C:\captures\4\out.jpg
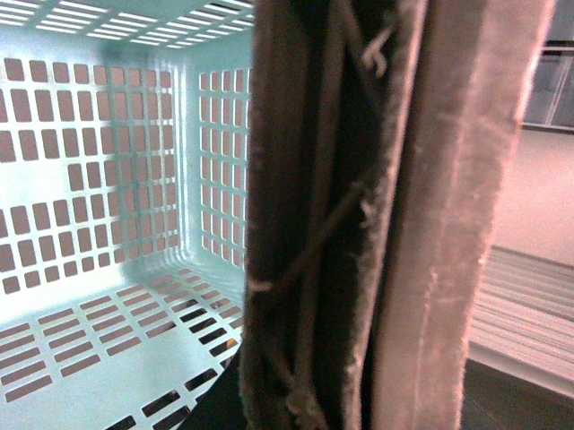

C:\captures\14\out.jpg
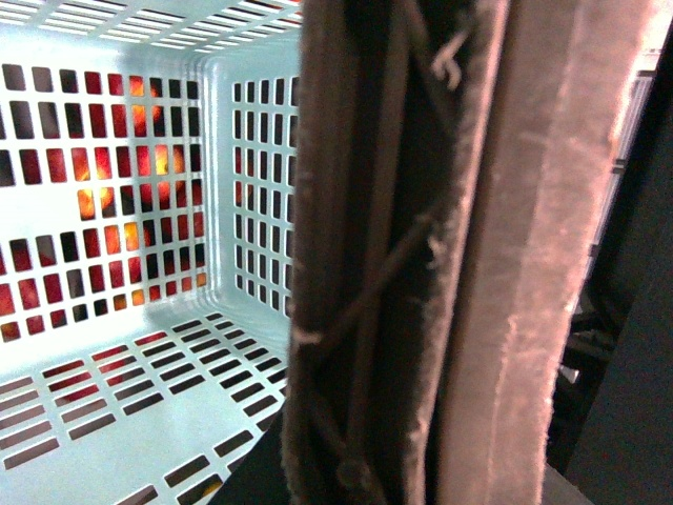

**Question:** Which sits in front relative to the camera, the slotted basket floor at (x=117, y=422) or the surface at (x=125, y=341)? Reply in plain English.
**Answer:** The closer one is the slotted basket floor at (x=117, y=422).

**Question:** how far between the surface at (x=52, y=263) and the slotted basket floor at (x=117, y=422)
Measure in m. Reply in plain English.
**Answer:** Somewhere around 0.116 meters.

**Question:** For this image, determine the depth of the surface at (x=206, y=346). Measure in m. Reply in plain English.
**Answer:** 0.323 meters.

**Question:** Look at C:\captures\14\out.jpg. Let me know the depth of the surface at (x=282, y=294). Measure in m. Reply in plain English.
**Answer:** Its depth is about 0.340 meters.

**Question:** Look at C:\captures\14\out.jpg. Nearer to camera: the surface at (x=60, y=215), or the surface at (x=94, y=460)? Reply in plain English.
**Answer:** the surface at (x=94, y=460)

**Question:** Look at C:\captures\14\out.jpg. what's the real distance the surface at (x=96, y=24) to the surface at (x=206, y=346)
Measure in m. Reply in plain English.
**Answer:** Just about 0.220 meters.

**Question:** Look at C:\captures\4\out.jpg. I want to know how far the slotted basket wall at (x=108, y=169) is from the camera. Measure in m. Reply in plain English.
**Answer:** Approximately 0.295 meters.

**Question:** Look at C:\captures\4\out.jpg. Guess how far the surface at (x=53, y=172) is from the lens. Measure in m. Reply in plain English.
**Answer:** About 0.269 meters from the camera.

